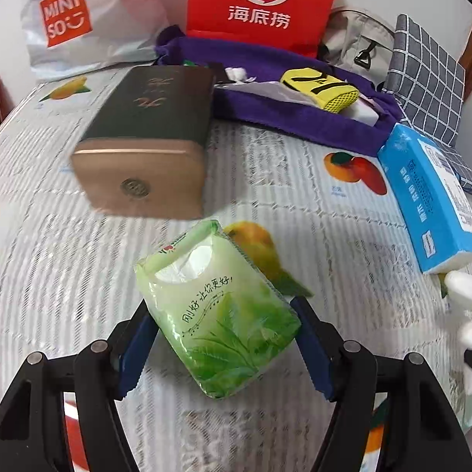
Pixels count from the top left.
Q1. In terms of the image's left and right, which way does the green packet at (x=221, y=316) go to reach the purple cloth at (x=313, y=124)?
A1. right

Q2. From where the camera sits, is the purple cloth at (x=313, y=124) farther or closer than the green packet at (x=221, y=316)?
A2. farther

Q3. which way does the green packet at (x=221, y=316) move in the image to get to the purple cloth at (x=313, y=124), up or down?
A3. up

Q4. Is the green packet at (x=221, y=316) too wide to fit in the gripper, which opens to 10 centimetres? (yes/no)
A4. No

